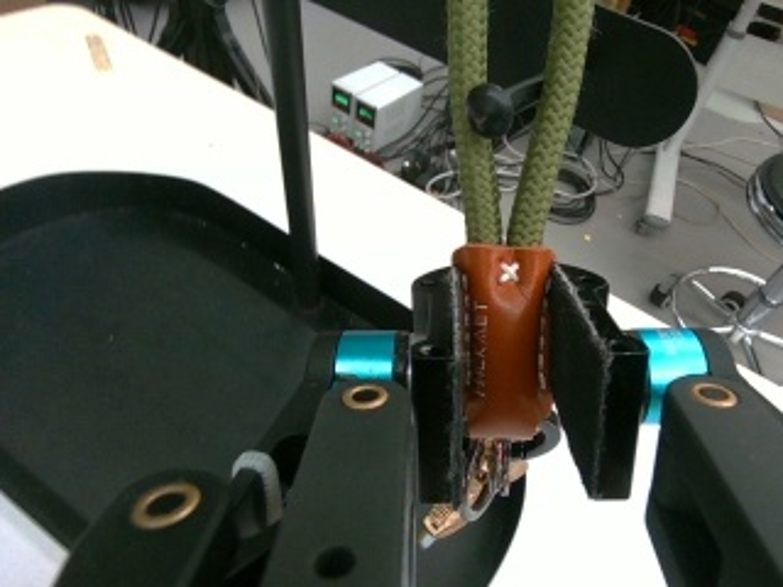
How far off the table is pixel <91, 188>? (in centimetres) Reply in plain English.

Relative to the table, the height of pixel <91, 188> is 2.0 cm.

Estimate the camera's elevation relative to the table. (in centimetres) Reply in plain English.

The camera is 22.2 cm above the table.

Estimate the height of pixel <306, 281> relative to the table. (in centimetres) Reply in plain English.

Measured up from the table, pixel <306, 281> is at 2.4 cm.

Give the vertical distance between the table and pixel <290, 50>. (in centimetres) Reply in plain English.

Pixel <290, 50> is 14.3 cm above the table.

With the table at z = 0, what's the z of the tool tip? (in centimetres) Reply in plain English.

The tool tip's height over the table is 14.1 cm.

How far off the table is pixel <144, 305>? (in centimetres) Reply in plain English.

Pixel <144, 305> is 0.0 cm above the table.

